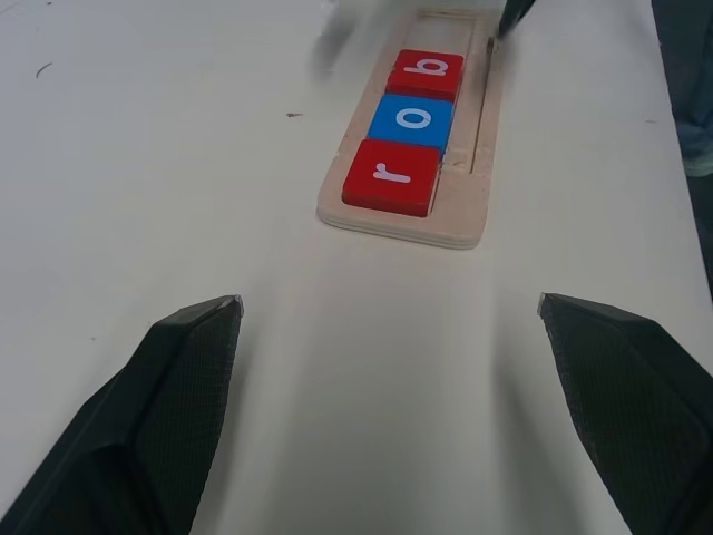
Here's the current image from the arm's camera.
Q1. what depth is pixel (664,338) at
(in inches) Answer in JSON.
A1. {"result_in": 2.8}

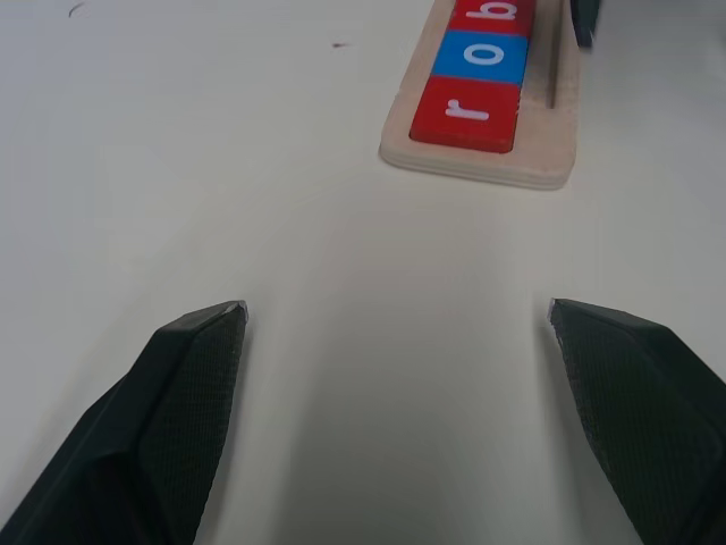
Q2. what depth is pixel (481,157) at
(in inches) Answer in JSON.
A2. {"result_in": 5.1}

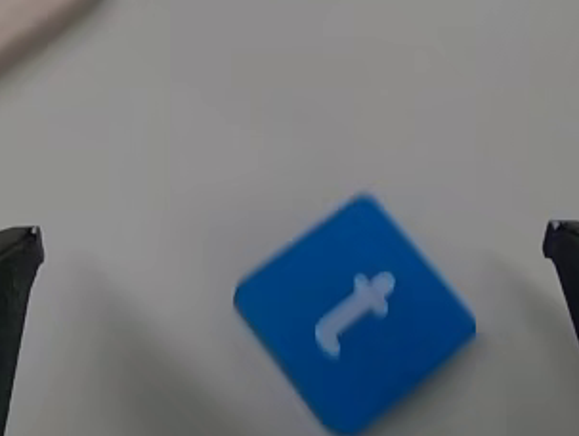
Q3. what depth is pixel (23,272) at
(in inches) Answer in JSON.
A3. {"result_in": 3.7}

